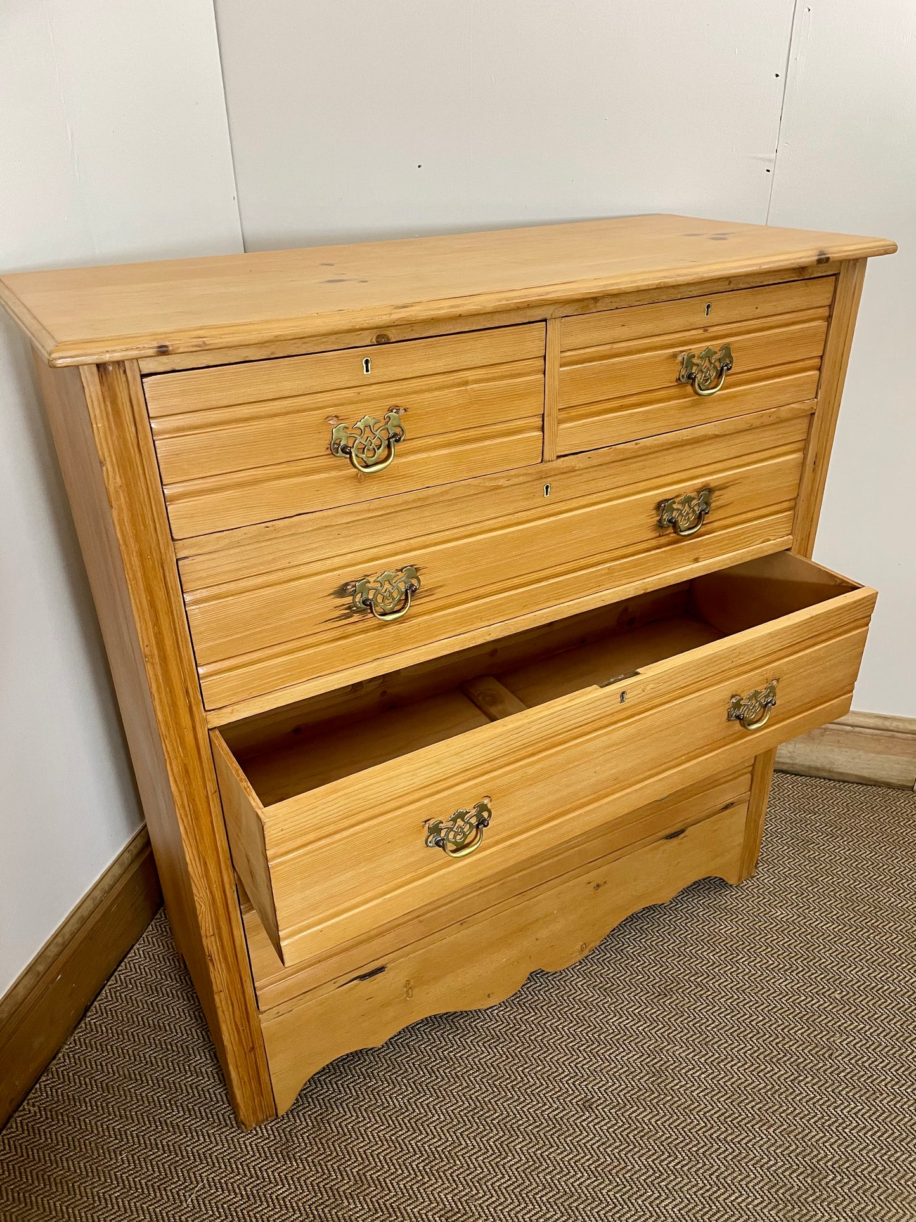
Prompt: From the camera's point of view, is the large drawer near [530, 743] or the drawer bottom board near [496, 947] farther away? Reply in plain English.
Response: I think the drawer bottom board.

